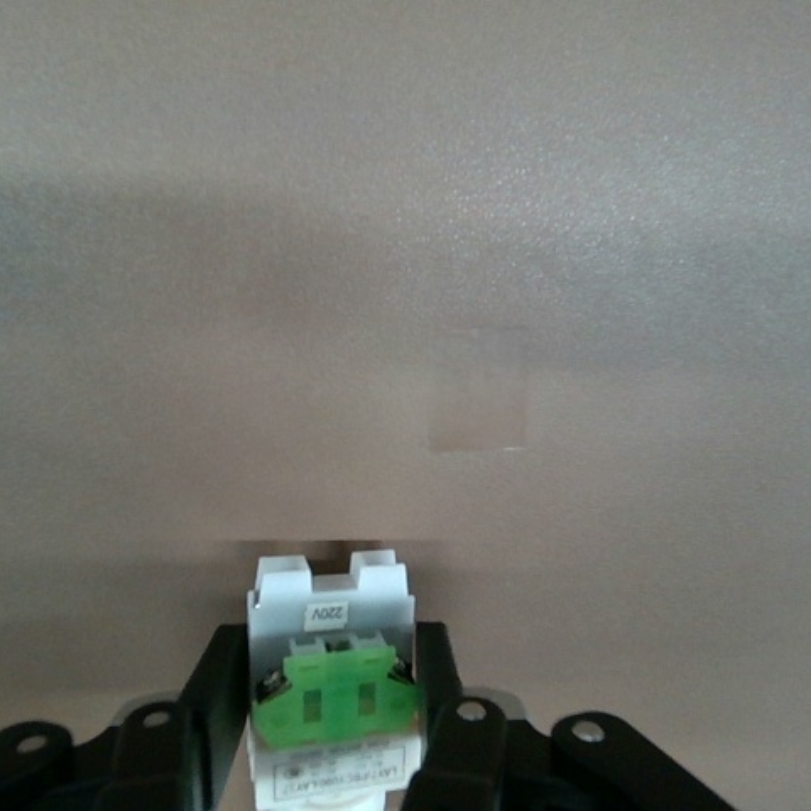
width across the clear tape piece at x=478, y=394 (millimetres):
23
